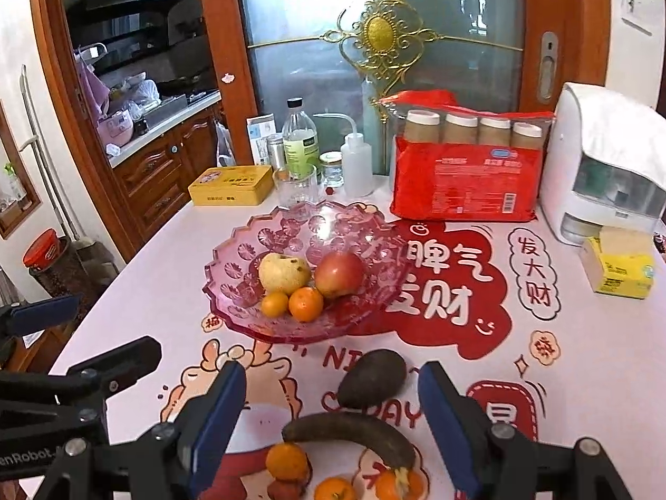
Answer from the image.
[request] In terms of depth, which comes first from the camera: the apple located at [339, 274] or the avocado located at [373, 377]?
[reply] the avocado
[request] Based on this photo, what's the distance between the blackened banana located at [352, 438] and the pear located at [282, 270]?
[reply] approx. 9.1 in
[request] Does the apple located at [339, 274] fit in 5.3 in of space side to side?
[reply] yes
[request] How long is the avocado located at [373, 377] in actual size?
[reply] approx. 3.3 in
[request] Using depth, how far is the apple located at [339, 274] from the avocado located at [373, 377]?
[reply] approx. 5.8 in
